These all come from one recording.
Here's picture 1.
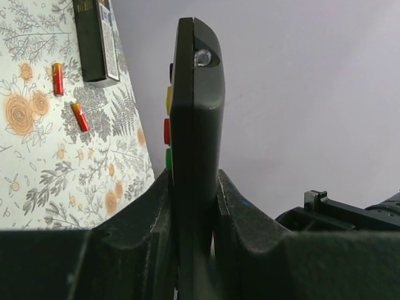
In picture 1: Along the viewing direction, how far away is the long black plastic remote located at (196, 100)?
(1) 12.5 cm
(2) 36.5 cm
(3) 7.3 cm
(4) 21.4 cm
3
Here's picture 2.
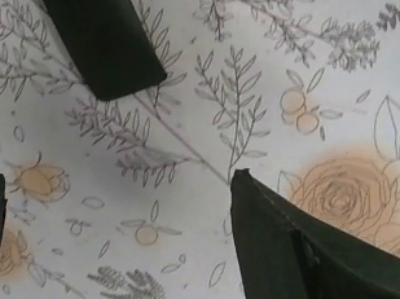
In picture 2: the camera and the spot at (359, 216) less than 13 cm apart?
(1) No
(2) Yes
1
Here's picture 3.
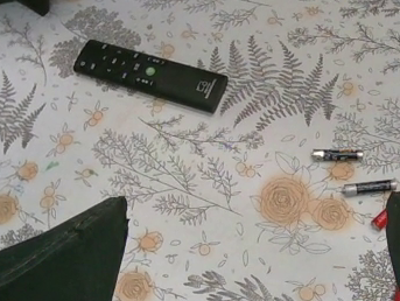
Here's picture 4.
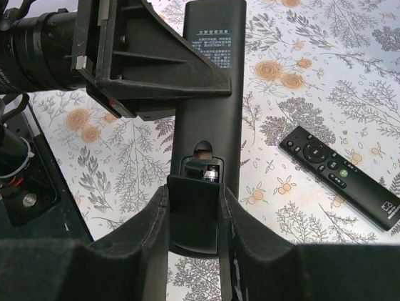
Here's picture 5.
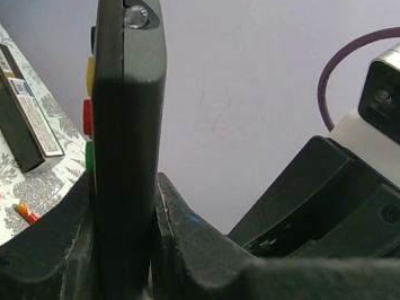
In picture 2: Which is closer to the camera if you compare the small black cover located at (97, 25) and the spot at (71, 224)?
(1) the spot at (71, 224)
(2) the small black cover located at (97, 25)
2
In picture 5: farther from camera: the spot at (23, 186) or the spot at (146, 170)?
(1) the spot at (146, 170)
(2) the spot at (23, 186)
2
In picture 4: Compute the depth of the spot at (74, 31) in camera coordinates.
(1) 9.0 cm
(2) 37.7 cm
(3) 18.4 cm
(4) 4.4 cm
3
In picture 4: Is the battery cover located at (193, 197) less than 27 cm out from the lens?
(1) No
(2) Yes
2
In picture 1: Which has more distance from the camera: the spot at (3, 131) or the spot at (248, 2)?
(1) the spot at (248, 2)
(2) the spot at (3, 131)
1
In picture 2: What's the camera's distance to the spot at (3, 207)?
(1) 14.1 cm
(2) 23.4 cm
1
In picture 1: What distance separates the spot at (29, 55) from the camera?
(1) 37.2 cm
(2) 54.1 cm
1
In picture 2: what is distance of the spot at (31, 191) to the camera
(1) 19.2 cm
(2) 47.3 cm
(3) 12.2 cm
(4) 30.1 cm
1
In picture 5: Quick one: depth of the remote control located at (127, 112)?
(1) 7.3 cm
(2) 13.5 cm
1
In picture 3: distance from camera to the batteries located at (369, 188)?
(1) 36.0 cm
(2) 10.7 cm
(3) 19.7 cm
1
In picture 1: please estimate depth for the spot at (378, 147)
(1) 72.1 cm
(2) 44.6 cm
1
